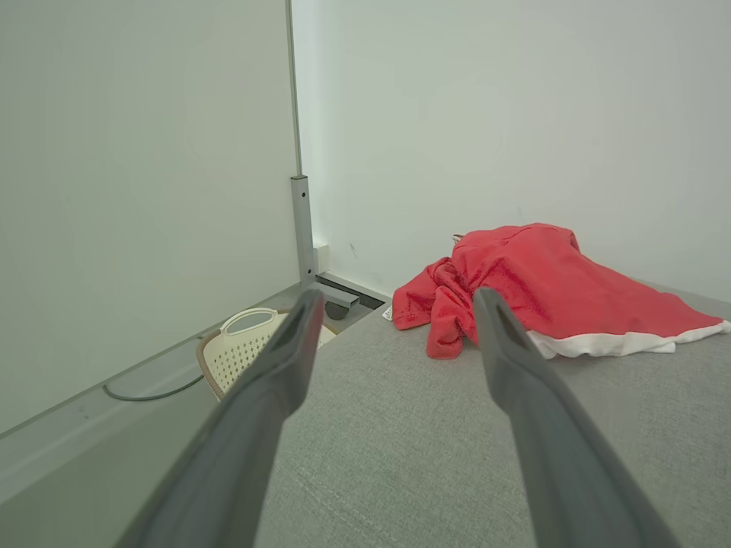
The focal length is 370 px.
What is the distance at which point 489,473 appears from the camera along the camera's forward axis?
0.240m

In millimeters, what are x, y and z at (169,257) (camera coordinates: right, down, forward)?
(-387, -32, 762)

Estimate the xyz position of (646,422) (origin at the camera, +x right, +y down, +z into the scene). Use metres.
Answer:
(0.214, 0.113, 0.252)

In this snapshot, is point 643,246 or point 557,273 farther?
point 643,246

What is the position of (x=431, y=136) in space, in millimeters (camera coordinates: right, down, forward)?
(147, -299, 802)

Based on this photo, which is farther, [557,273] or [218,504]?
[557,273]

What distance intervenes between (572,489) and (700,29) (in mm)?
746

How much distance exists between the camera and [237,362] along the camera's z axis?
0.770m

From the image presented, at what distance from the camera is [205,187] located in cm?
78.5

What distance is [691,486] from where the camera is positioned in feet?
0.681

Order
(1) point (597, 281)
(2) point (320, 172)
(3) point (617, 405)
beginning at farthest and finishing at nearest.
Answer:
(2) point (320, 172) → (1) point (597, 281) → (3) point (617, 405)

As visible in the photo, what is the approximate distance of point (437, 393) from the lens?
0.303 metres

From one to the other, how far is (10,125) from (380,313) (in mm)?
583

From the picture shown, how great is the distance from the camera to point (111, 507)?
1.879ft

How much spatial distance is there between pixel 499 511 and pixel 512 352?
0.200 metres

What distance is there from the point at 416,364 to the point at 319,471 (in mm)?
125

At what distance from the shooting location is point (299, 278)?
1.061 metres

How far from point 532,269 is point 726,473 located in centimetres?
20.5

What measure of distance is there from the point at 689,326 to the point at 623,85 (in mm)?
440

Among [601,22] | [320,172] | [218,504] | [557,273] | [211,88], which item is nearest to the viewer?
[218,504]

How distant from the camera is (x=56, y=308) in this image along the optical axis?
2.072 feet

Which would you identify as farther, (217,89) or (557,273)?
(217,89)

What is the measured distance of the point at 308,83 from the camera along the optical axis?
0.936 meters
